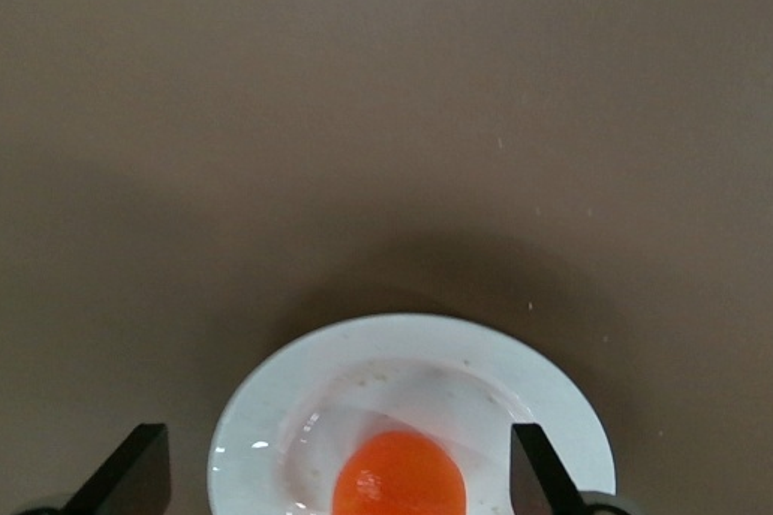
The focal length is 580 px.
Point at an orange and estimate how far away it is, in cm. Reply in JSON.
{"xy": [399, 500], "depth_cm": 30.2}
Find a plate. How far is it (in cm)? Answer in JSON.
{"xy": [270, 407], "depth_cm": 32.2}
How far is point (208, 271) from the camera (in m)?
0.325
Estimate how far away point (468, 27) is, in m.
0.283
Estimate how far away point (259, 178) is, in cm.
30.9
